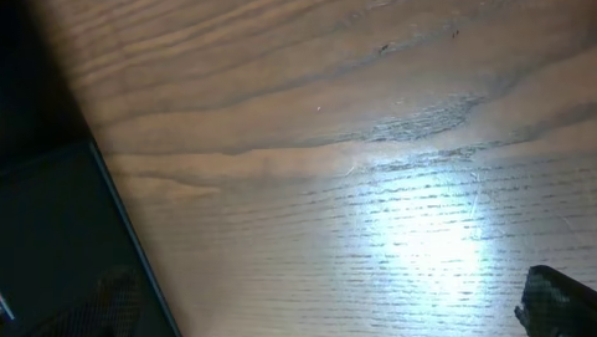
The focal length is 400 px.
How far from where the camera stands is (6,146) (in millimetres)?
234

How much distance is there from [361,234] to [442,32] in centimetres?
10.4

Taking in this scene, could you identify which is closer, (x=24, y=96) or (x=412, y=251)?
(x=412, y=251)

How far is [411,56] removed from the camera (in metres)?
0.157

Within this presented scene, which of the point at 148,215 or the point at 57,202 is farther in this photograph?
the point at 148,215

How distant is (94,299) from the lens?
8.4 centimetres

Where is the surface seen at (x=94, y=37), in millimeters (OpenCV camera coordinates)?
(-113, -73, 229)

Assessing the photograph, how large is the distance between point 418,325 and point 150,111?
0.188 meters

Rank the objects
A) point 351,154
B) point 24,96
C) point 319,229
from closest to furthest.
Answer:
point 351,154 < point 319,229 < point 24,96

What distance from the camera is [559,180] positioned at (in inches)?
5.92

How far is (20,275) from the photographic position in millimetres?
226

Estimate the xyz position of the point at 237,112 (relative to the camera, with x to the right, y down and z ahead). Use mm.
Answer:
(-30, -29, 207)

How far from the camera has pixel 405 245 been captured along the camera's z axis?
0.637 feet

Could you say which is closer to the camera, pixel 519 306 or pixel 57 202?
pixel 519 306

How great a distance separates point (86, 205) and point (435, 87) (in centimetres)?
22.0

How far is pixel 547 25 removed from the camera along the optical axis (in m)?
0.131

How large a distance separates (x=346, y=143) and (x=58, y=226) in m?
0.177

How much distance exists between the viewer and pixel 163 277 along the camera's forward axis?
0.294m

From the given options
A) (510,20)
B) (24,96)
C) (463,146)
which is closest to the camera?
(510,20)

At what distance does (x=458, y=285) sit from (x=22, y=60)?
0.950 ft

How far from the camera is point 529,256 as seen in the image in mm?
168

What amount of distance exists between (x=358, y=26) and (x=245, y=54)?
0.189 feet

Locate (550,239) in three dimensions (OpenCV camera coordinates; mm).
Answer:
(105, 30, 161)
